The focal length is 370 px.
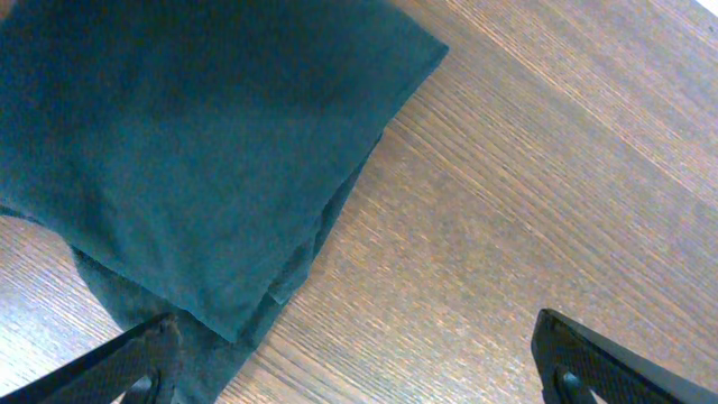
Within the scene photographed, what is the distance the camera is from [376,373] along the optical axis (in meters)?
0.22

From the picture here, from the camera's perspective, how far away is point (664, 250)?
264mm

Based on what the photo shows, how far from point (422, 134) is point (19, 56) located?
23.9 cm

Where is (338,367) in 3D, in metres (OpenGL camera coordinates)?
(-0.013, -0.099, -0.217)

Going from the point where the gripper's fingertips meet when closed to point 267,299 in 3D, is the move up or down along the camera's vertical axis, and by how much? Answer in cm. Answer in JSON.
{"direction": "down", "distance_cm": 2.3}

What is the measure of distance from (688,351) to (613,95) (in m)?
0.19

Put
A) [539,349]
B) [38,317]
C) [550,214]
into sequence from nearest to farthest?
[539,349]
[38,317]
[550,214]

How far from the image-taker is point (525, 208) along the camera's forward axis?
251 millimetres

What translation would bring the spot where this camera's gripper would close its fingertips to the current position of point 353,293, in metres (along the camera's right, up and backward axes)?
(-0.003, -0.022, -0.130)

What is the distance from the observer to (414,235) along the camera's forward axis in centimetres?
23.6

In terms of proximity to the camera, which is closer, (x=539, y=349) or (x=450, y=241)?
(x=539, y=349)

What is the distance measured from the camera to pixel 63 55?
20.6 centimetres

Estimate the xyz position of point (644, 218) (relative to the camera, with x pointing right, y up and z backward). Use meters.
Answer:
(0.209, -0.011, -0.265)

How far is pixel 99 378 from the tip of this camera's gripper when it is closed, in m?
0.06

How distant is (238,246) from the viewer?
210 millimetres

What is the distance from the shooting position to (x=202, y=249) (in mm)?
205

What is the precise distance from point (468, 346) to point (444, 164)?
119 mm

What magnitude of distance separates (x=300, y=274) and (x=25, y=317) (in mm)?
150

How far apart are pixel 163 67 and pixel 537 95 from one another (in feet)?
0.83

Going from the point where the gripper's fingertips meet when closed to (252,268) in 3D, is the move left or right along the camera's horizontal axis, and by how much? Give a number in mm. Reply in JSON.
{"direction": "left", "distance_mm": 61}

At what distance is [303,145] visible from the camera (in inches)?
8.78

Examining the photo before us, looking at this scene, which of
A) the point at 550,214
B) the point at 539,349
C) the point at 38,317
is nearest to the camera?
the point at 539,349

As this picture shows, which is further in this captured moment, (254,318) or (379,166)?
(379,166)

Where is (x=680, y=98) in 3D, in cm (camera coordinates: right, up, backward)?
(25.4, 8.3, -28.6)

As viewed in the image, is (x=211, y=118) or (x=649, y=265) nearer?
(x=211, y=118)

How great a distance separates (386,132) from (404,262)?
0.280 ft

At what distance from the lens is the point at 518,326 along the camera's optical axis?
0.24 meters
